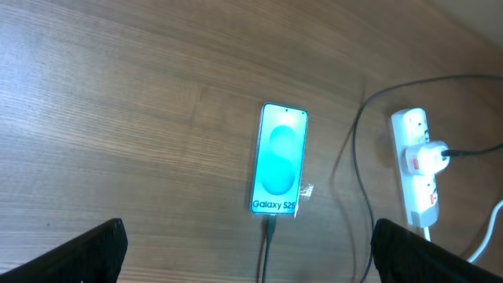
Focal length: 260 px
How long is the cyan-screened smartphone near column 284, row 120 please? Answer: 14.5 cm.
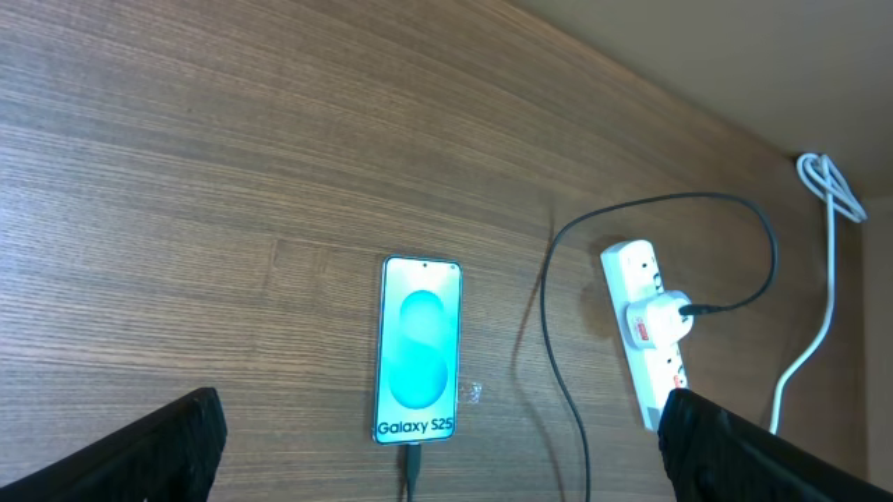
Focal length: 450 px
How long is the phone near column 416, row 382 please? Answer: 14.6 cm.
